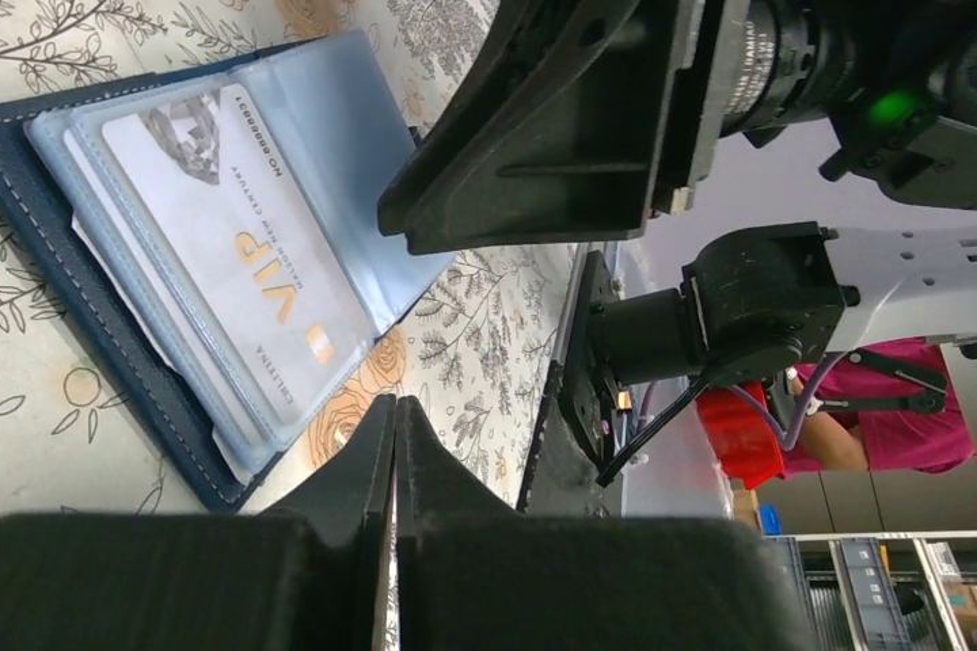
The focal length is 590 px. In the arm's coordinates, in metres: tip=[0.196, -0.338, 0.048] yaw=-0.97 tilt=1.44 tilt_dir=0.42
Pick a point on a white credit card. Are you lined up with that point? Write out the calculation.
White credit card: at (193, 148)
Where the gripper would land if it went straight down: (315, 425)
Gap right in the picture ≈ -0.056 m
Gap up in the picture ≈ 0.059 m
Picture right, in the arm's axes = (cos(yaw), sin(yaw)) = (cos(-0.97), sin(-0.97)) = (0.565, -0.825)
Picture up, in the arm's axes = (-sin(yaw), cos(yaw)) = (0.825, 0.565)
Move = gap right × picture right + gap up × picture up = -0.056 × (0.565, -0.825) + 0.059 × (0.825, 0.565) = (0.017, 0.080) m
New position = tip + move = (0.196, -0.338) + (0.017, 0.080) = (0.213, -0.258) m
Length of the move = √(0.017² + 0.080²) = 0.082 m
Lined up (within 0.02 m)? 0.082 ≥ 0.02, so no
